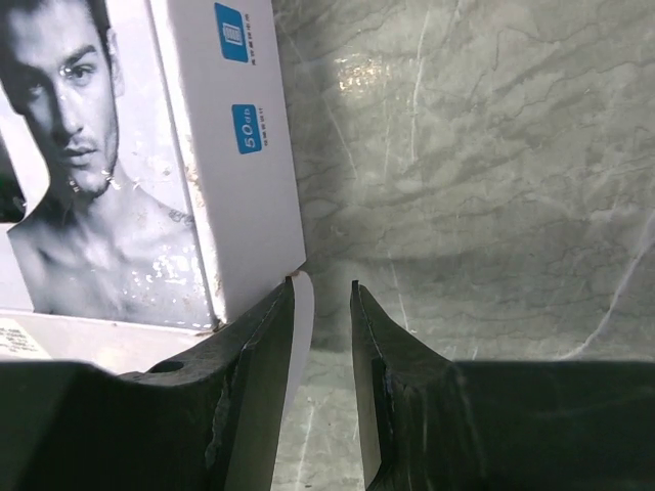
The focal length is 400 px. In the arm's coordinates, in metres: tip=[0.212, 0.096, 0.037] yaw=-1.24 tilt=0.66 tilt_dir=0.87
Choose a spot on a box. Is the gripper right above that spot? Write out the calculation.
Box: at (150, 212)
Where the gripper would land: (348, 267)
Error right in the picture ≈ -0.037 m
Error up in the picture ≈ 0.036 m
Picture right, in the arm's axes = (cos(yaw), sin(yaw)) = (cos(-1.24), sin(-1.24)) = (0.325, -0.946)
Picture up, in the arm's axes = (-sin(yaw), cos(yaw)) = (0.946, 0.325)
Move = error right × picture right + error up × picture up = -0.037 × (0.325, -0.946) + 0.036 × (0.946, 0.325) = (0.022, 0.047) m
Target = tip + move = (0.212, 0.096) + (0.022, 0.047) = (0.234, 0.143) m
Length of the move = √(0.022² + 0.047²) = 0.052 m
Lined up (within 0.02 m)? 0.052 ≥ 0.02, so no
